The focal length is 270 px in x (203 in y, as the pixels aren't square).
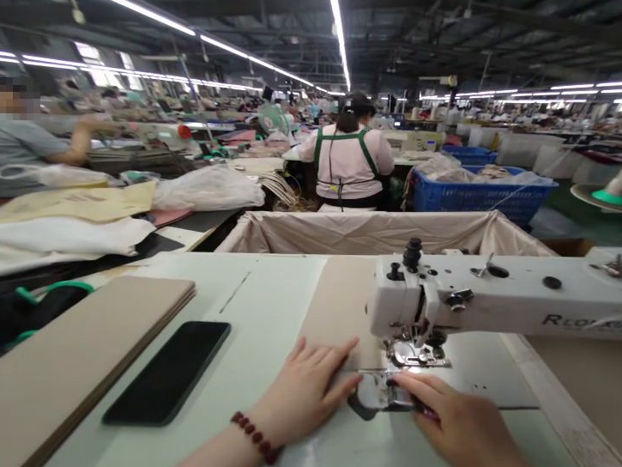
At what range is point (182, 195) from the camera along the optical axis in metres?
0.986

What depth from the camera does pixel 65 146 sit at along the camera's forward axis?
162.1 cm

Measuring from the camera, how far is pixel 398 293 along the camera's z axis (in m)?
0.269

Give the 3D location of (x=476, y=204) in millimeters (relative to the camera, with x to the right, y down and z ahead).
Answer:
(865, -201, 1280)

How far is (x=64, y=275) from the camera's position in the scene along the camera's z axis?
2.517ft

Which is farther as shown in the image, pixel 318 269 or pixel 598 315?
pixel 318 269

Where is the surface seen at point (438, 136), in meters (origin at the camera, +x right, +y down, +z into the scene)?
(0.814, -0.834, 1.585)

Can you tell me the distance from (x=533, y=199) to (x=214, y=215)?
1.512 m

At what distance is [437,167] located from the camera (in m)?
1.286

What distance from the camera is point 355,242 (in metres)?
1.033

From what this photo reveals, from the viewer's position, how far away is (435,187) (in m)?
1.281

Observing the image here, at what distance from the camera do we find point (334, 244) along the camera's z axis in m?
1.031

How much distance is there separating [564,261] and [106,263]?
91.7 centimetres

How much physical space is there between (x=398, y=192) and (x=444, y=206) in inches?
19.77

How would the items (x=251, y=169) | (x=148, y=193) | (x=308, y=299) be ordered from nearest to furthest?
(x=308, y=299) → (x=148, y=193) → (x=251, y=169)

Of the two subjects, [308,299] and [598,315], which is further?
[308,299]

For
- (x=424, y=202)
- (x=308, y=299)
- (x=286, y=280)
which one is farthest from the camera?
(x=424, y=202)

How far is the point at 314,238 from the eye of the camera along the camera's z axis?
102.4cm

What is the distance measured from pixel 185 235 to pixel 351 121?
96.7cm

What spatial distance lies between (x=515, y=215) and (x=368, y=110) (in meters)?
1.108

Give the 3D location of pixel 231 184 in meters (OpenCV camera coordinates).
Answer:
(-0.276, -0.238, 1.056)

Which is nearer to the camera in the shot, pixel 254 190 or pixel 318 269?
pixel 318 269

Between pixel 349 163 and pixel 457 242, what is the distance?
0.750 m
